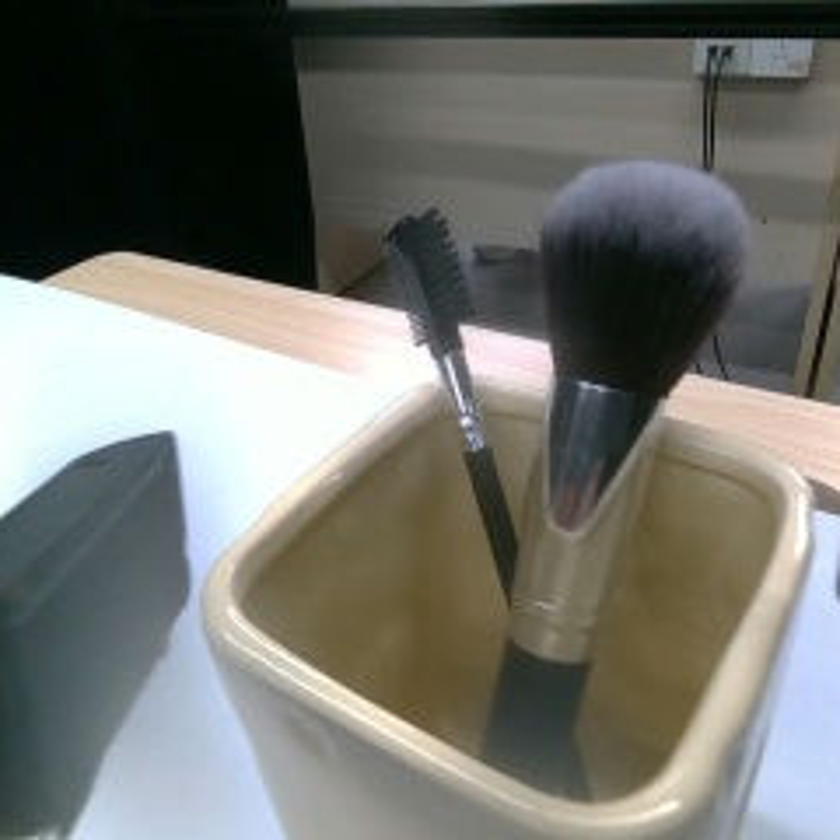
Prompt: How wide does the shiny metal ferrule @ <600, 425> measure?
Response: Approximately 1.8 cm.

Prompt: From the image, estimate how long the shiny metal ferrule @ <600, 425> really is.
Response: That's around 5.0 cm.

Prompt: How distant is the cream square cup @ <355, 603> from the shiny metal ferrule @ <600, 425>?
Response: Around 6.3 cm, point to point.

